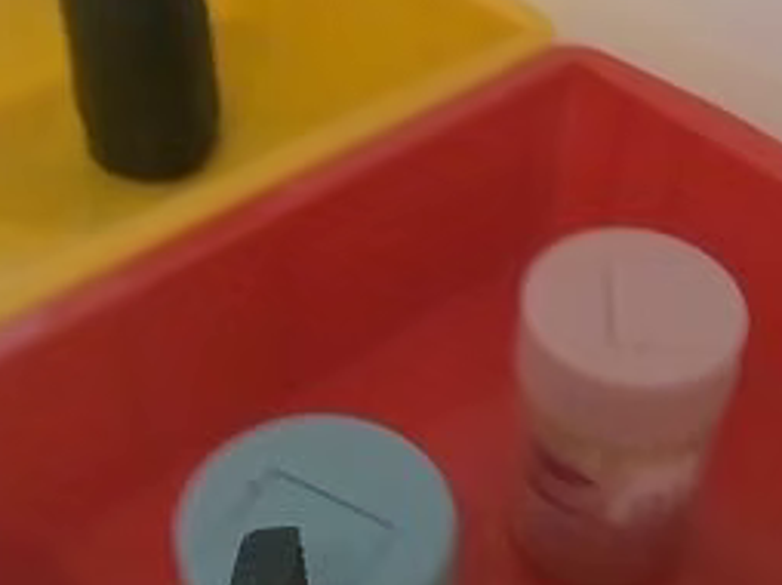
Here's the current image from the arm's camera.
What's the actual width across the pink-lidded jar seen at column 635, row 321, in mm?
around 44 millimeters
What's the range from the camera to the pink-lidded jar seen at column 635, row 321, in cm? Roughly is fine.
around 27 centimeters
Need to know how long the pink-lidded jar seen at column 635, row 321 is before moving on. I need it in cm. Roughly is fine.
around 9 centimeters
